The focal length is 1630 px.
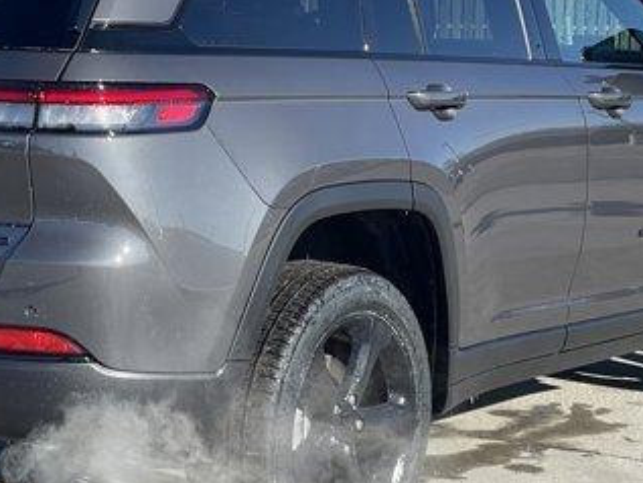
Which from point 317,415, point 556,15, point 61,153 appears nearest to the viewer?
point 61,153

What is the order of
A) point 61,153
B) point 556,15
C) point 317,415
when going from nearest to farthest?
point 61,153, point 317,415, point 556,15

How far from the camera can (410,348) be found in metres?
4.47

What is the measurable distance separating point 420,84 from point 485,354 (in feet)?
2.84

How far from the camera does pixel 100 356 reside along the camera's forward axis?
369 centimetres

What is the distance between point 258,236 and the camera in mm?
3889

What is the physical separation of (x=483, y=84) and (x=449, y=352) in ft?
2.55

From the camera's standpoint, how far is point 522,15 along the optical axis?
5.09m

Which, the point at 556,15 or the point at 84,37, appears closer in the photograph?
the point at 84,37

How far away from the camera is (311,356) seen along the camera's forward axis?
409cm

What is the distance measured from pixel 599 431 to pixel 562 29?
1.60m

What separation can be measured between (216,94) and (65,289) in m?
0.60

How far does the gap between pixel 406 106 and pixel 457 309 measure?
63cm

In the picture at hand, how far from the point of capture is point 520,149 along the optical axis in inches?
190

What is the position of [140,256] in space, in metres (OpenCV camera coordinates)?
(-0.41, 0.03, 3.66)

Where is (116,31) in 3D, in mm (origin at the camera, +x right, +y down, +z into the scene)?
(-472, -484, 3719)

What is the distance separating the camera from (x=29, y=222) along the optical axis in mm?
3646

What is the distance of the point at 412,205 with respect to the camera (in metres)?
4.38

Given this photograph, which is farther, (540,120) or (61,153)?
(540,120)

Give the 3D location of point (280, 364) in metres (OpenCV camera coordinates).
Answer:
(-0.10, 0.30, 3.99)

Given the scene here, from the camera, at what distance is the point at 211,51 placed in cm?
390

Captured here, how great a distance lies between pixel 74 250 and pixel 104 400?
0.36 metres
